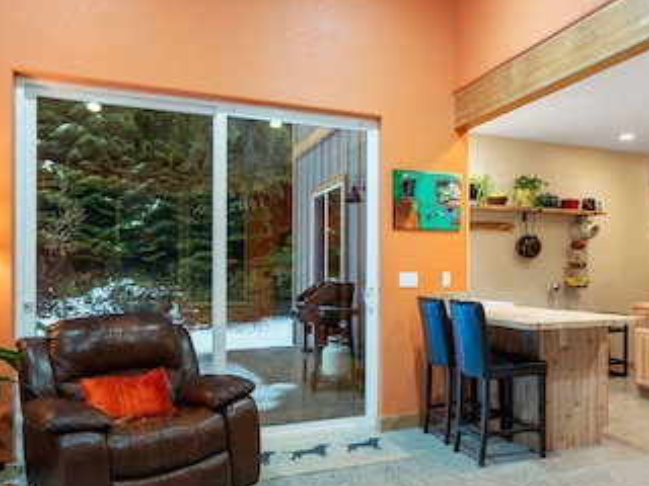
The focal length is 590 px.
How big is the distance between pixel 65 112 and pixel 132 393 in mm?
1951

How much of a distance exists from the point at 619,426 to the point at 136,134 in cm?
411

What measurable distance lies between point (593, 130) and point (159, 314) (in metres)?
4.47

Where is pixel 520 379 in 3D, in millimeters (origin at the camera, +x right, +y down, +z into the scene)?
(1419, 995, 4073)

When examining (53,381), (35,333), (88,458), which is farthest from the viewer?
(35,333)

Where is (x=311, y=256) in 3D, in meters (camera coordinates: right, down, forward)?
(-0.07, 0.11, 4.71)

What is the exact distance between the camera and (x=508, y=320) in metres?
3.73

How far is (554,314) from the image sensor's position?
3958mm

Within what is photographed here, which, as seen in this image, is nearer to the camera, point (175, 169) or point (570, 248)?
point (175, 169)

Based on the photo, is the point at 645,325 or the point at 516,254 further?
the point at 516,254

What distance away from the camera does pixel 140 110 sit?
4.39 metres

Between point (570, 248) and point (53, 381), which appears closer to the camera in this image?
point (53, 381)

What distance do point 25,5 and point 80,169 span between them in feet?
3.26

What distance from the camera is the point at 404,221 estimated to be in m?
4.70

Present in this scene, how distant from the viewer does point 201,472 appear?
3.08 meters

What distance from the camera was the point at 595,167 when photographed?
6.59 metres

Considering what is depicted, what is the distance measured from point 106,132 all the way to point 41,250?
854mm

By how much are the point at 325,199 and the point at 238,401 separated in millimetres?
1994

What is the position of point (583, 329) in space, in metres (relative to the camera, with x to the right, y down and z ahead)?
(1.78, 0.60, 3.81)

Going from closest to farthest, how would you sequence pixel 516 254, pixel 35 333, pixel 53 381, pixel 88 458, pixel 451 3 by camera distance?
1. pixel 88 458
2. pixel 53 381
3. pixel 35 333
4. pixel 451 3
5. pixel 516 254

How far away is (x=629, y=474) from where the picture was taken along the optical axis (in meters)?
3.20

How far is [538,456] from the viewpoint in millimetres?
3637

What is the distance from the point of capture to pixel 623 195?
22.0 ft
